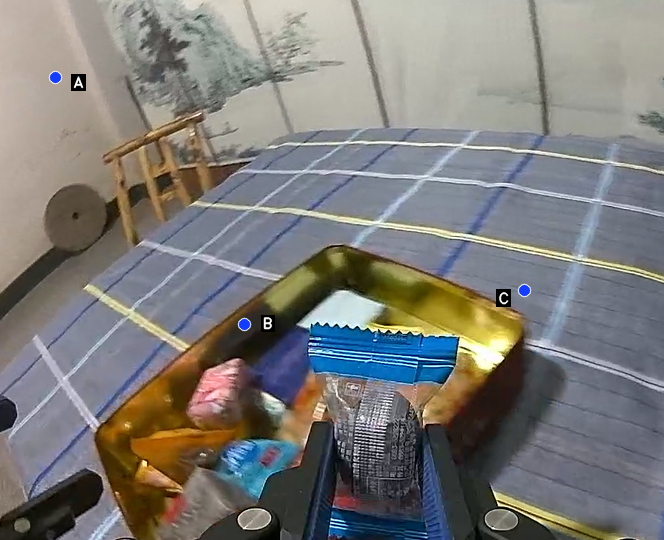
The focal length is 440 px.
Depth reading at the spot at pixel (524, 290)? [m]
0.314
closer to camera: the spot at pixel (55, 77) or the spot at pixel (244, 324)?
spot at pixel (244, 324)
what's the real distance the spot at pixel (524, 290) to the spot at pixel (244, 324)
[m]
0.212
